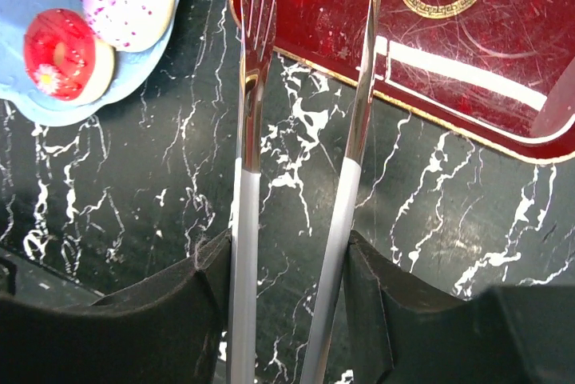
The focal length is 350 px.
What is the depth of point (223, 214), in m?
0.290
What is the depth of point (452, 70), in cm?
21.9
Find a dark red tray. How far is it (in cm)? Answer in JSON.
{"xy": [520, 71], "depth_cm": 21.0}
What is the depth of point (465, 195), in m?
0.239
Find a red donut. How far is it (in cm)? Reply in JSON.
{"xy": [69, 56], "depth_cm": 24.2}
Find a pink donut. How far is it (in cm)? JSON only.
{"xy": [129, 23], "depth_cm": 22.2}
